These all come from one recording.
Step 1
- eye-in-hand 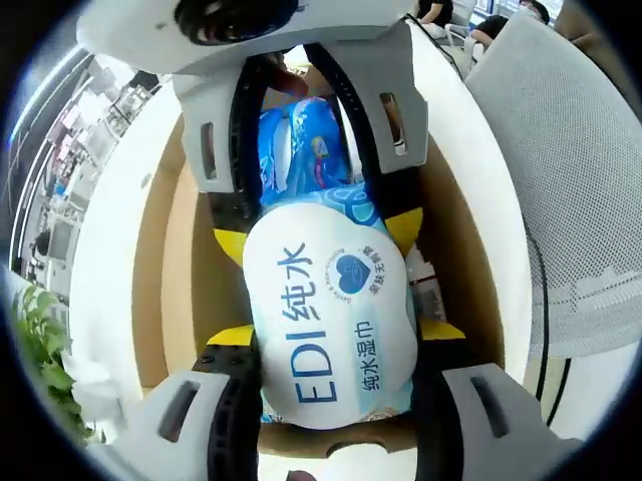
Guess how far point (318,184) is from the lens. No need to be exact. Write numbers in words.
Sixteen centimetres
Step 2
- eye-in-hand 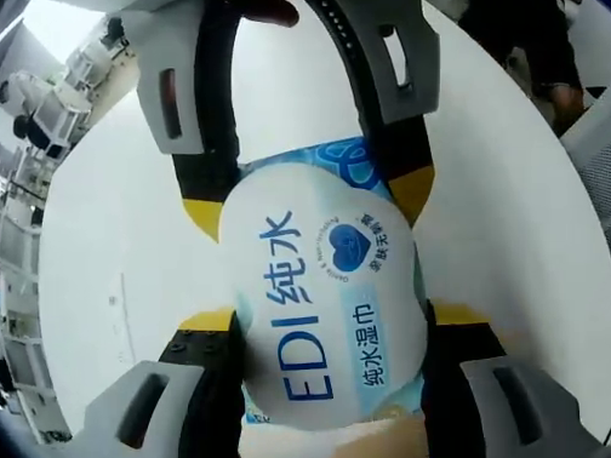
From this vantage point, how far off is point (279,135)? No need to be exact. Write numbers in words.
Twenty-six centimetres
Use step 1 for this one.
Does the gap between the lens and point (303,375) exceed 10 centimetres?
No
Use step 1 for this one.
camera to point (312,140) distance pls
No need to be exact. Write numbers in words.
Seventeen centimetres
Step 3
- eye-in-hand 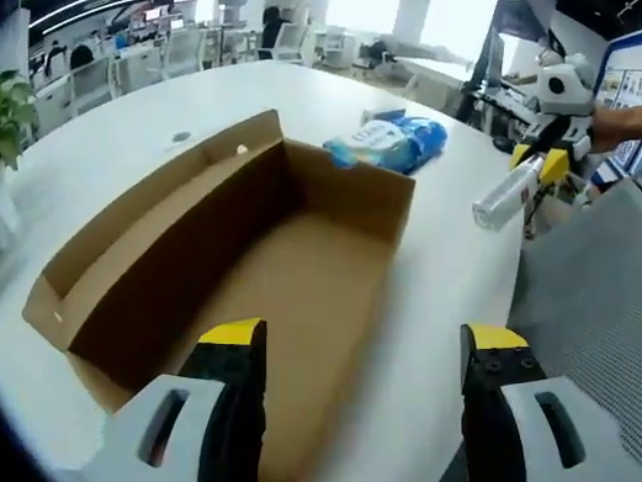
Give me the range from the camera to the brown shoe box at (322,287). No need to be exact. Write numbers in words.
Twenty-five centimetres
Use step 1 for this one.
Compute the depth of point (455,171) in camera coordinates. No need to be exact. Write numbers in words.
Twenty centimetres
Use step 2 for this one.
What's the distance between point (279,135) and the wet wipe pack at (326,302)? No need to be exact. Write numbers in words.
Twenty-one centimetres
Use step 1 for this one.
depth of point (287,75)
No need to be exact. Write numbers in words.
Ten centimetres
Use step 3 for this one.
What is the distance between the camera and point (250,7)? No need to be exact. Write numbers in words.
Three hundred thirteen centimetres
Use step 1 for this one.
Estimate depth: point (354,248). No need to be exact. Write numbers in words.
Nine centimetres
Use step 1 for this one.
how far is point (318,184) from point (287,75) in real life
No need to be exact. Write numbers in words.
Eight centimetres
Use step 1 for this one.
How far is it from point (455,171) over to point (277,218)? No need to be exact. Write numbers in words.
Twenty centimetres
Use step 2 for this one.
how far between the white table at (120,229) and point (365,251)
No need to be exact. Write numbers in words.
Thirty-seven centimetres
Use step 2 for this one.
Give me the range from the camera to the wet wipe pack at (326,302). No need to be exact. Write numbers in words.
Nine centimetres
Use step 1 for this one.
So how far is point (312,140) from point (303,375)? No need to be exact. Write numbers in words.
Sixteen centimetres
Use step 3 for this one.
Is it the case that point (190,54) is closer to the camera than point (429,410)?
No
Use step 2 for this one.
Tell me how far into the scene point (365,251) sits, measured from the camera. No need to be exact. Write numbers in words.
Nine centimetres
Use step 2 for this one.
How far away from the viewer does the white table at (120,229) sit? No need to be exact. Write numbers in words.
Thirty-one centimetres
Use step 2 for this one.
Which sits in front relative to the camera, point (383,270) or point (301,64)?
Point (383,270)
